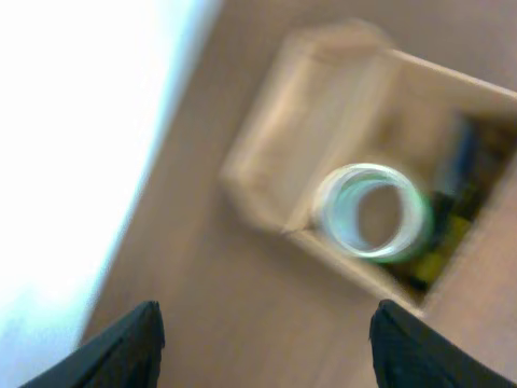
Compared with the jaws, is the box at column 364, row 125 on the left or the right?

right

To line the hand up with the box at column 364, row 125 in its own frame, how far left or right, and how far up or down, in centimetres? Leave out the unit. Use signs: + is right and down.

[10.2, 3.0]

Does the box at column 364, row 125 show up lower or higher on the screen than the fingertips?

higher

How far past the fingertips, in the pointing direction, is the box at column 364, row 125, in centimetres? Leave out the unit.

31.6

